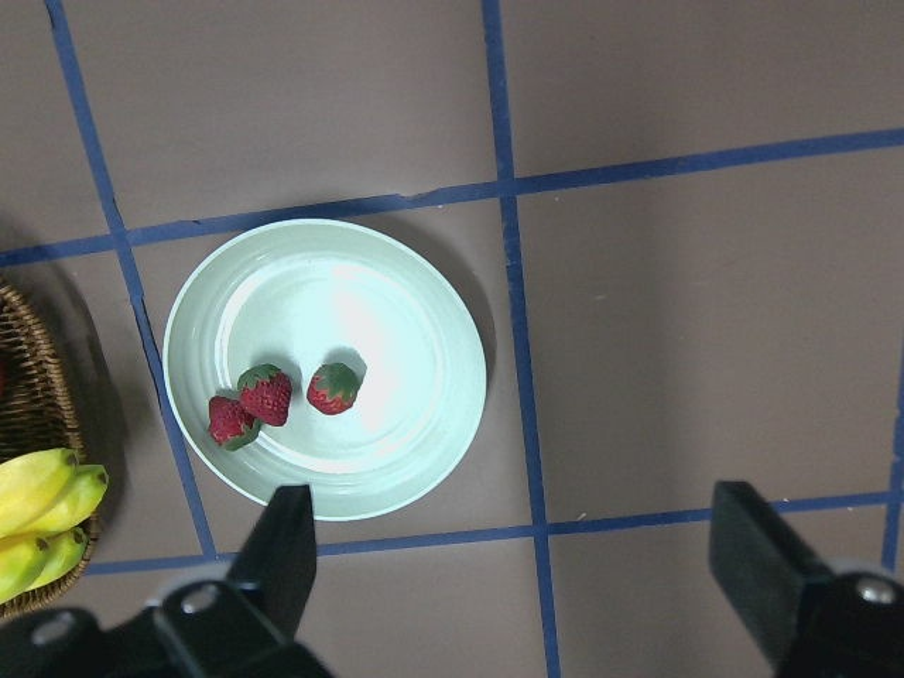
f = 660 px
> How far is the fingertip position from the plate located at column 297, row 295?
The plate is 0.279 m away.
